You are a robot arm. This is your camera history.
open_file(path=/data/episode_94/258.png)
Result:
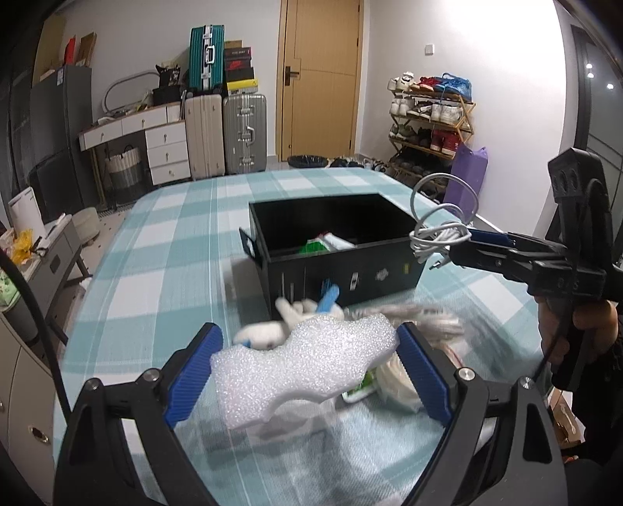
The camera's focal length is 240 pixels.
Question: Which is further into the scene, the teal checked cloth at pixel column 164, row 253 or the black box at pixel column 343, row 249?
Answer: The teal checked cloth.

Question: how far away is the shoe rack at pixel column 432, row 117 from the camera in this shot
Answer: 1241 millimeters.

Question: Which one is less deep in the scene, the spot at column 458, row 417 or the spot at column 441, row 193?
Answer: The spot at column 458, row 417.

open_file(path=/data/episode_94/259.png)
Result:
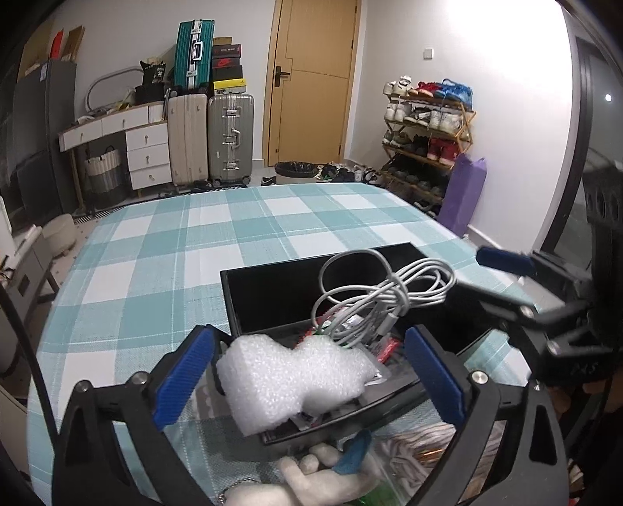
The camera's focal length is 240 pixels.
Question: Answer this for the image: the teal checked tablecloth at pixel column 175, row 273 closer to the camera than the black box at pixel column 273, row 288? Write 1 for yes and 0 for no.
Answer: 0

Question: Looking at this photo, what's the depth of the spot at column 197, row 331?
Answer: 97 millimeters.

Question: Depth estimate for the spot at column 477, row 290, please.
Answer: 106 millimeters.

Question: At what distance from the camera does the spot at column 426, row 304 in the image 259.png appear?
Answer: 161 millimeters.

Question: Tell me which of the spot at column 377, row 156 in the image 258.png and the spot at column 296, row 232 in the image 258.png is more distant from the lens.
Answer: The spot at column 377, row 156 in the image 258.png.

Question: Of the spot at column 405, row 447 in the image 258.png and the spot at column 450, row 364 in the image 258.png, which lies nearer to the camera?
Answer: The spot at column 450, row 364 in the image 258.png.

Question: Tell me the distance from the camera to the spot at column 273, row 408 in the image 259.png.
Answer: 71 millimeters.

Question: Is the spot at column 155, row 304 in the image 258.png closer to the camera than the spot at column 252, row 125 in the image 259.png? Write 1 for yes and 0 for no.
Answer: 1

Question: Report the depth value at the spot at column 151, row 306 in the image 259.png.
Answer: 210 millimeters.

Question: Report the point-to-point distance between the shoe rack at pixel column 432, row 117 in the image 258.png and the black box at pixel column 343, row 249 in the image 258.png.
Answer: 1613 millimeters.

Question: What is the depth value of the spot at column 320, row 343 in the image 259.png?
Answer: 120 millimeters.

